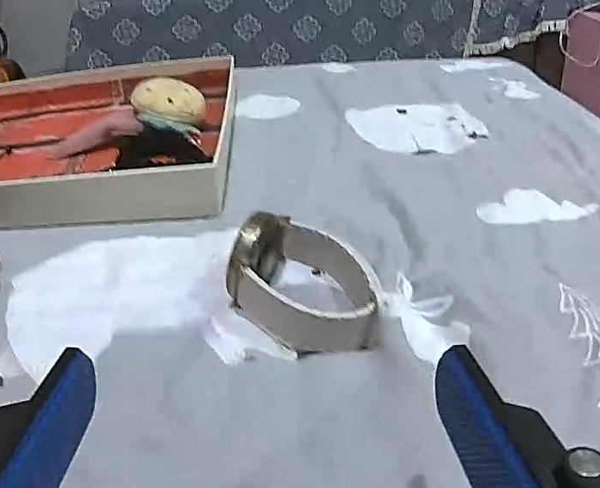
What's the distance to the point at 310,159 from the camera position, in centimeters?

37.0 cm

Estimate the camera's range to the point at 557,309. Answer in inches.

9.2 in

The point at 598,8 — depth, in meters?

1.586 m

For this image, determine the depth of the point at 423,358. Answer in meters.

0.216 m

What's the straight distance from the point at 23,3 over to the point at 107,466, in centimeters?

377.2 cm

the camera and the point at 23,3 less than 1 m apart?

nope

